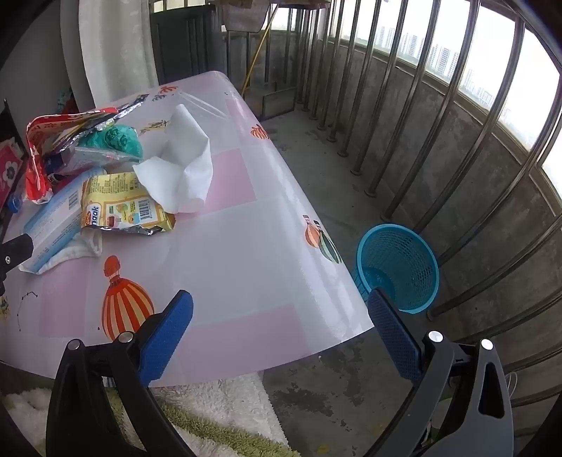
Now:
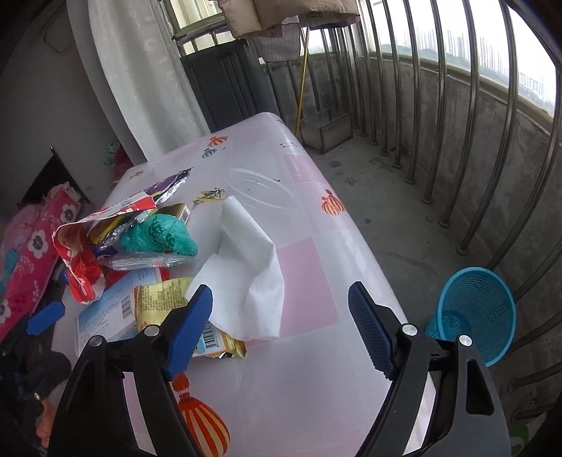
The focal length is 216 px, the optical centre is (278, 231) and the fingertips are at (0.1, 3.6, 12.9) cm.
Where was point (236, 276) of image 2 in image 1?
[173, 167]
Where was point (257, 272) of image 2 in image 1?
[192, 159]
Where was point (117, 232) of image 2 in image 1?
[77, 138]
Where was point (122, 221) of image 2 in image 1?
[83, 128]
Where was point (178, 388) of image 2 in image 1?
[109, 272]
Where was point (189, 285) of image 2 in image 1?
[132, 176]
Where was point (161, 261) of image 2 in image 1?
[113, 154]
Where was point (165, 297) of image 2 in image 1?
[110, 184]
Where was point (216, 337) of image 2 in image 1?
[151, 211]
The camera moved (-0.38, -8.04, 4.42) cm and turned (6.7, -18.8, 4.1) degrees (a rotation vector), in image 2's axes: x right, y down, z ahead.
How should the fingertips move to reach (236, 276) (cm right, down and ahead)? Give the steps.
In image 1: (173, 167)
Lens distortion: too large to triangulate
Estimated depth ~ 20.4 cm
Right of the camera ~ -4.1 cm
Down from the camera ~ 4.4 cm
Offset = (right, down, depth) - fingertips = (-4.1, 4.4, 20.4) - (0.1, 3.6, 12.9) = (-4.2, 0.8, 7.5) cm
Would the fingertips close on that exact spot? no
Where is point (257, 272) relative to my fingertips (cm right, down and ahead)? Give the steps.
In image 1: (192, 159)
Lens distortion: too large to triangulate
Estimated depth ~ 19.5 cm
Right of the camera = (x - centre x) * depth / focal length = (257 - 278) * 19.5 / 216 = -1.9 cm
Down from the camera = (y - centre y) * depth / focal length = (272 - 231) * 19.5 / 216 = 3.7 cm
Offset = (right, down, depth) - fingertips = (-1.9, 3.7, 19.5) - (0.1, 3.6, 12.9) = (-2.0, 0.1, 6.6) cm
Would the fingertips close on that exact spot? no
